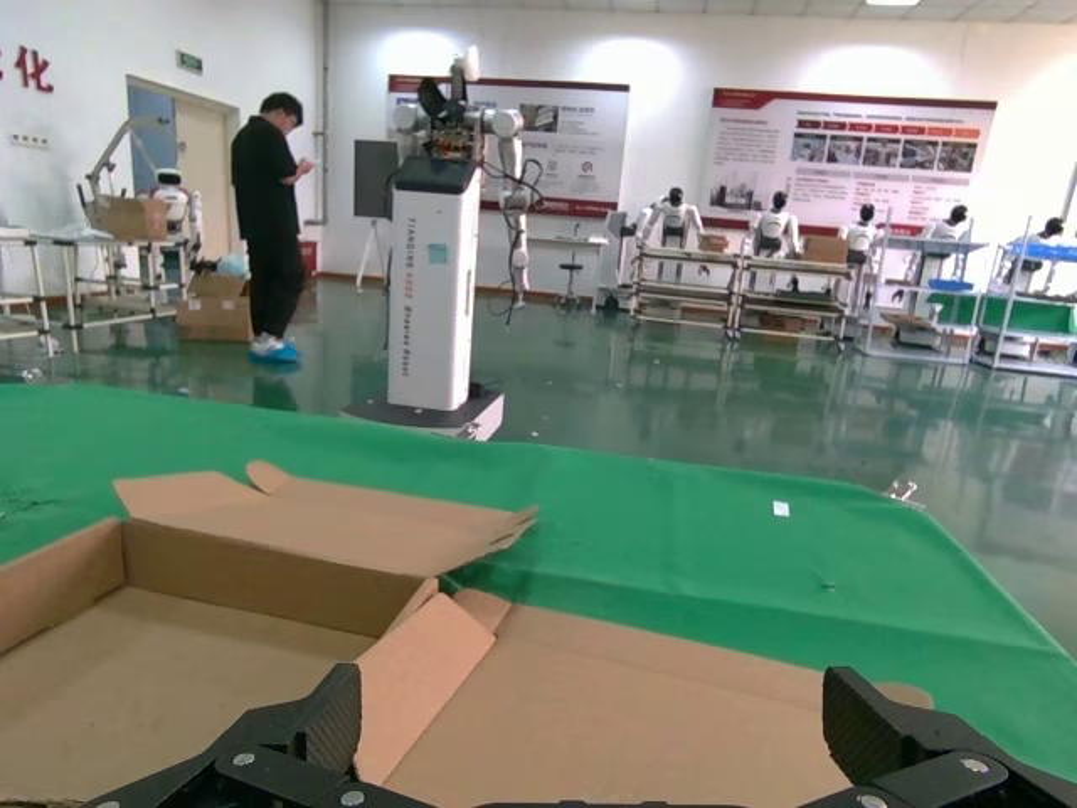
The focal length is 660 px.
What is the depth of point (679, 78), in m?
6.324
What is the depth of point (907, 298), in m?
5.673
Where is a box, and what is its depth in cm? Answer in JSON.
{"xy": [132, 219], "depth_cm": 455.3}
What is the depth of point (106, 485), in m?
0.632
